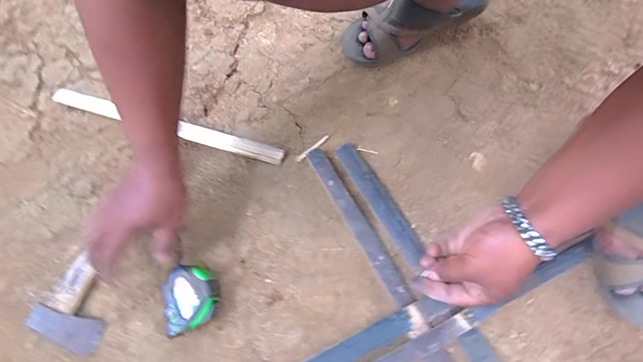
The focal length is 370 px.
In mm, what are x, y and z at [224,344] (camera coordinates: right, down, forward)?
(-128, 215, 493)

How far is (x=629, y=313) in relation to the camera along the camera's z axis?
463 millimetres

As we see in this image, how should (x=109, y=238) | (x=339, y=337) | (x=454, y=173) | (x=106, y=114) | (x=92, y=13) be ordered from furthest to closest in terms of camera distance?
(x=106, y=114)
(x=454, y=173)
(x=339, y=337)
(x=109, y=238)
(x=92, y=13)

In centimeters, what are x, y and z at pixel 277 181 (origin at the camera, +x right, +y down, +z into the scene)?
(-6.7, 0.0, 56.2)

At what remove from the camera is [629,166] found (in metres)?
0.288

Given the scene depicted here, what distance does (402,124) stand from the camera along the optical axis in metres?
0.595

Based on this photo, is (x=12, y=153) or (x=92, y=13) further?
(x=12, y=153)

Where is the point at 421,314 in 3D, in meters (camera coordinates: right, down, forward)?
(0.124, 0.165, 0.463)

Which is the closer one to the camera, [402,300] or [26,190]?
[402,300]

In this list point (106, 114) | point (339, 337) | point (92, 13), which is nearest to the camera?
point (92, 13)

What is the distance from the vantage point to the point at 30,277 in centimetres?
52.0

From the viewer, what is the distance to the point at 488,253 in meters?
0.353

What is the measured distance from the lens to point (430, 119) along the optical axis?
59.2 centimetres

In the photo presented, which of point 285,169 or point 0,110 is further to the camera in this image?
point 0,110

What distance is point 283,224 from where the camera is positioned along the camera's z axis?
532 mm

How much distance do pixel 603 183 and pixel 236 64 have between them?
0.563 meters

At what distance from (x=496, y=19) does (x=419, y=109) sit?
9.65 inches

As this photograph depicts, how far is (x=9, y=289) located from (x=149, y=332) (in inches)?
8.51

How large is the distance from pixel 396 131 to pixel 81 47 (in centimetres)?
57.4

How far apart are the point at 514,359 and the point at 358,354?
200 mm

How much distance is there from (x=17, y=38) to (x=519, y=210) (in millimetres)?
876

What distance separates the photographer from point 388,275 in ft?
1.615

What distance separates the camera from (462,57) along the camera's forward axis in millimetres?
642
